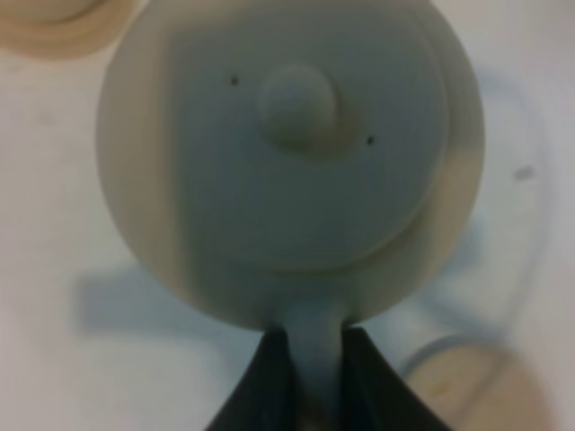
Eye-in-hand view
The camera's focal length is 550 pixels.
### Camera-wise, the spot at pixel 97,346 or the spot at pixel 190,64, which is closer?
the spot at pixel 190,64

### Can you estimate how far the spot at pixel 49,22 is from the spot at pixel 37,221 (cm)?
around 7.5 centimetres

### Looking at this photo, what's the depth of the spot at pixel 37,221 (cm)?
around 21.2 centimetres

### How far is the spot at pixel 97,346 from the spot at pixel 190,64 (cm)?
around 12.4 centimetres

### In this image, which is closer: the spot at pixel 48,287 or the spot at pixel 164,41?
the spot at pixel 164,41

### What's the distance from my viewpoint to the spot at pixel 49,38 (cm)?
around 21.1 centimetres

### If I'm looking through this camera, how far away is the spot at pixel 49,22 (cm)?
around 20.7 centimetres

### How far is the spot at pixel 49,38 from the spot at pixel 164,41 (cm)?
around 8.0 centimetres

